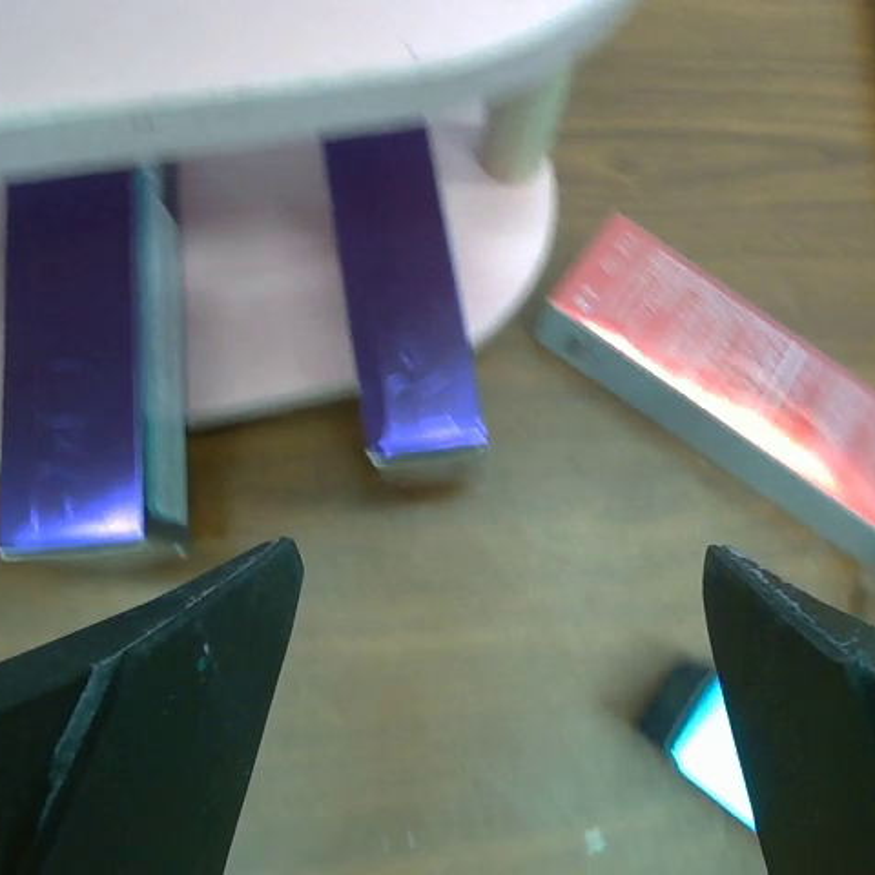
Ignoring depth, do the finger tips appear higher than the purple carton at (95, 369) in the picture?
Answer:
No
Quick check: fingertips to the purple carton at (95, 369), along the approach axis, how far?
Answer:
87 millimetres
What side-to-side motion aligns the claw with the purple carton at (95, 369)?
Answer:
Left 132 millimetres
